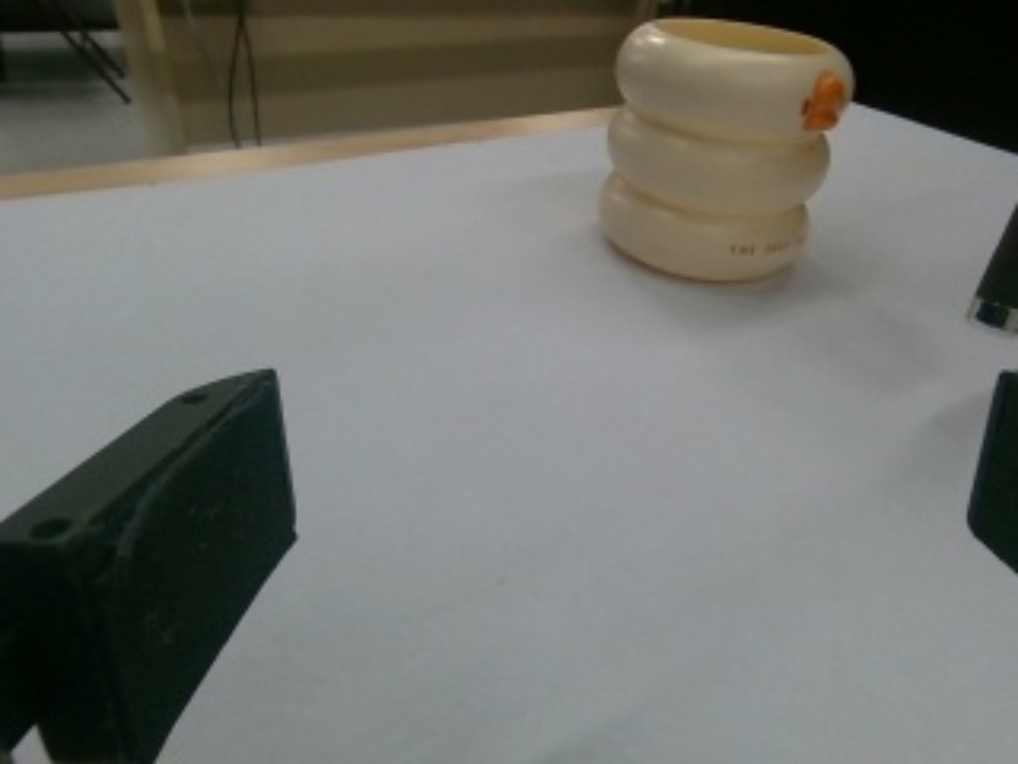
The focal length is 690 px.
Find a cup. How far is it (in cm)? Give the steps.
Position in the image: (711, 151)
Edges: (609, 136), (829, 166)
Size in the image = √((829 - 609)² + (166 - 136)²) = 222 px
Actual size ≈ 9.7 cm
Depth = focal length · actual size / size in the image = 690 · 9.7 / 222 = 30.1 cm
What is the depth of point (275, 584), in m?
0.17
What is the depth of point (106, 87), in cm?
274.9
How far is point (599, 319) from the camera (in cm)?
28.4
